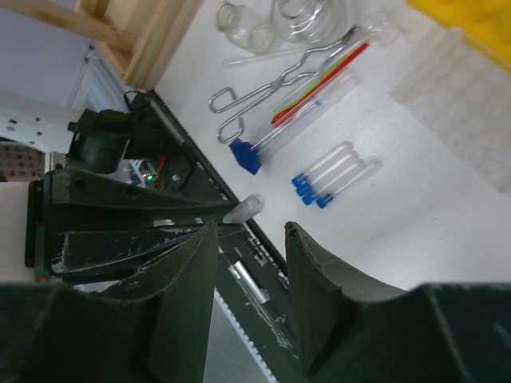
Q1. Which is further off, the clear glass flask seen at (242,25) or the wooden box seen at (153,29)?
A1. the wooden box

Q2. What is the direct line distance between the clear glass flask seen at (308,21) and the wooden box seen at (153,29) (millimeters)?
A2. 265 mm

